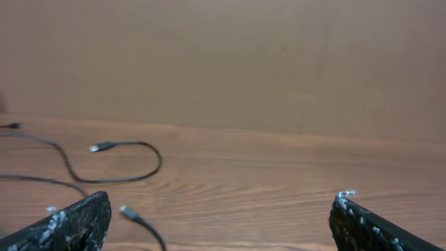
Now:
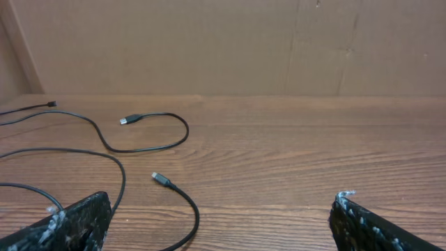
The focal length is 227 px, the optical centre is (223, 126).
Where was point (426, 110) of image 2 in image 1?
[376, 151]
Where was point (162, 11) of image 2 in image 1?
[143, 44]
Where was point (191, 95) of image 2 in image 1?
[165, 125]
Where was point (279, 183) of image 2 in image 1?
[246, 218]
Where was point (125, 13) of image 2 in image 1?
[106, 42]
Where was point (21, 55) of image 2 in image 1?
out of view
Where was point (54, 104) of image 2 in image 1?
[18, 126]
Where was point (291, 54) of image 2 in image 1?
[263, 93]
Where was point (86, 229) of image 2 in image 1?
on the gripper
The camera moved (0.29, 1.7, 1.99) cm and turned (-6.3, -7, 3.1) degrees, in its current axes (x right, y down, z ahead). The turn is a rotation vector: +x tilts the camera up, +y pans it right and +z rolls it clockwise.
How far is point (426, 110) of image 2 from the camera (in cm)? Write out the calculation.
Same point in image 1: (376, 151)
Lens distortion: small
Without the rotation = (376, 151) rotated by (6.3, 7, -3.1) degrees = (420, 117)
Disparity in y = 117 - 110 = 7 px, too small to triangulate
Depth by eye ≈ 54.4 cm
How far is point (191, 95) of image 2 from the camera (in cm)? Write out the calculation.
Same point in image 1: (165, 125)
Lens distortion: small
Without the rotation = (165, 125) rotated by (6.3, 7, -3.1) degrees = (193, 103)
Disparity in y = 103 - 95 = 8 px, too small to triangulate
Depth by eye ≈ 61.7 cm
